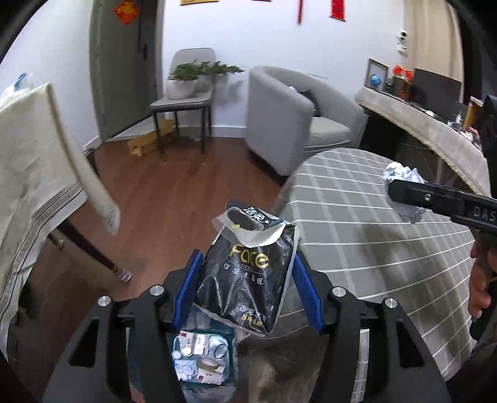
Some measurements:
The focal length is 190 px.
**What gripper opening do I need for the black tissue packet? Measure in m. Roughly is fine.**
Approximately 0.05 m

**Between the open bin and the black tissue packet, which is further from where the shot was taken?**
The open bin

